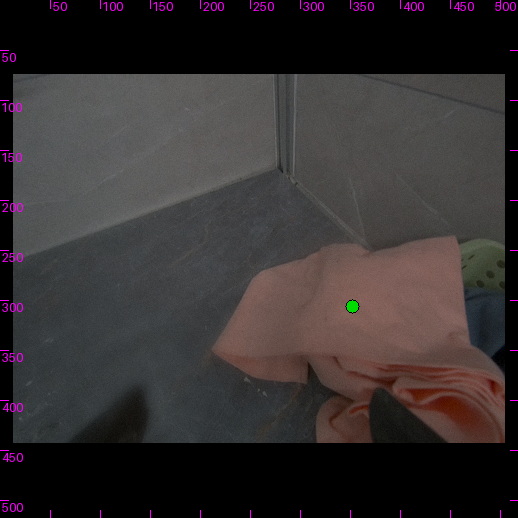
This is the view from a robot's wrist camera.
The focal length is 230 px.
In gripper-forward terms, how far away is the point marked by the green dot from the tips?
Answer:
Approx. 90 mm.
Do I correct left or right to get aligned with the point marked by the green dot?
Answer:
Right.
